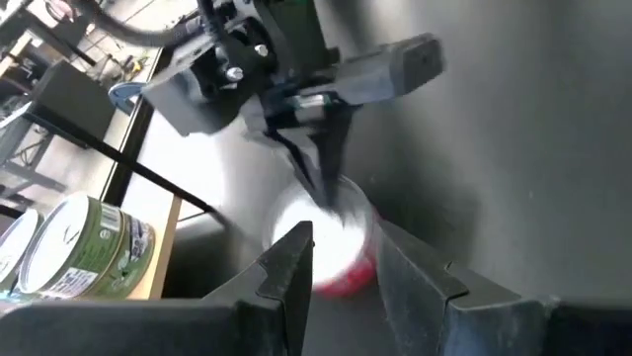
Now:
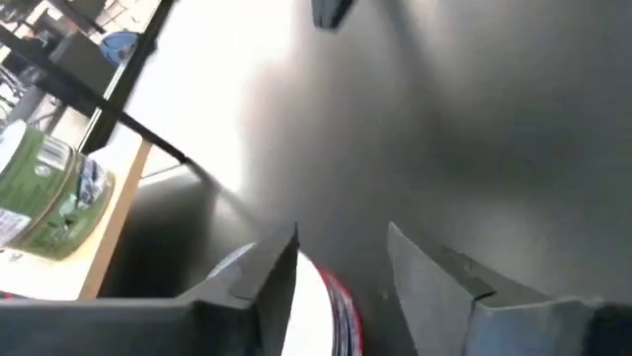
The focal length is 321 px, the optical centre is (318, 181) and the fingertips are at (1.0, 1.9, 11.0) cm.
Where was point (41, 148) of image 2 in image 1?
[102, 216]
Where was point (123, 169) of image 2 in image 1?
[160, 223]
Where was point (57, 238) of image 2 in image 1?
[116, 287]
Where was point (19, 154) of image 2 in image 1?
[87, 224]
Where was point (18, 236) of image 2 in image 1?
[88, 288]
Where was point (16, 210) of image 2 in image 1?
[87, 268]
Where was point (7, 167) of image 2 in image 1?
[80, 236]
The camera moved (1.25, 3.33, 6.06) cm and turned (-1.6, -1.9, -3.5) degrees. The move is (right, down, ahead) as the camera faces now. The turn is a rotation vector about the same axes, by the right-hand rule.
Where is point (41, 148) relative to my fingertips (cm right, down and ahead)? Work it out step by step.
Same point in image 1: (102, 216)
Lens distortion: small
With the camera's turn undone = (102, 216) rotated by (1.6, 1.9, 3.5) degrees = (116, 194)
Shift in x = 116 - 41 = 75 px
Pixels from centre = 116 - 318 = -202 px
Depth = (focal length * move right - pixels from centre * move ahead) / shift = (321 * 1.25 - (-202) * 6.06) / 75 = (401.25 - (-1224.12)) / 75 = 1625.37 / 75 = 21.7 cm
Right of the camera: about -19.0 cm
Down from the camera: about -2.2 cm
From the fingertips = (right, down, depth) - fingertips = (-19.0, -2.2, 21.7) - (1.0, 1.9, 11.0) = (-20.0, -4.1, 10.7) cm
If I closed now, would that point be between the fingertips? no
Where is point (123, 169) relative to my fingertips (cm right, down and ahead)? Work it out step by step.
Same point in image 1: (160, 223)
Lens distortion: small
With the camera's turn undone = (160, 223) rotated by (1.6, 1.9, 3.5) degrees = (171, 204)
Shift in x = 171 - 123 = 48 px
Pixels from centre = 171 - 318 = -147 px
Depth = (focal length * move right - pixels from centre * move ahead) / shift = (321 * 1.25 - (-147) * 6.06) / 48 = (401.25 - (-890.82)) / 48 = 1292.07 / 48 = 26.9 cm
Right of the camera: about -16.5 cm
Down from the camera: about -1.0 cm
From the fingertips = (right, down, depth) - fingertips = (-16.5, -1.0, 26.9) - (1.0, 1.9, 11.0) = (-17.5, -2.9, 15.9) cm
If I closed now, would that point be between the fingertips? no
